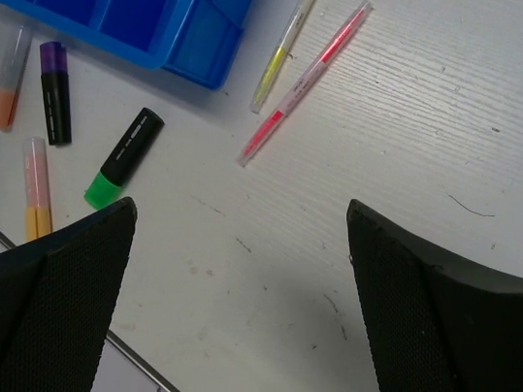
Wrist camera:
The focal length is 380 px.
Compute the norm of the vector from the orange highlighter at <35, 153> to the green highlighter at <127, 154>. Report lengths in centimeters. Format: JSON

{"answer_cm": 12.8}

Which of the pink pen at <347, 30> and the green highlighter at <127, 154> is the camera farther from? Format: JSON

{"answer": "green highlighter"}

Estimate the distance between the camera and the orange highlighter at <35, 153>. Report lengths in centimeters. Format: JSON

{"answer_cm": 39.4}

How long does the green highlighter at <127, 154> measure from end to end (centimeters)? Format: JSON

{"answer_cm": 10.5}

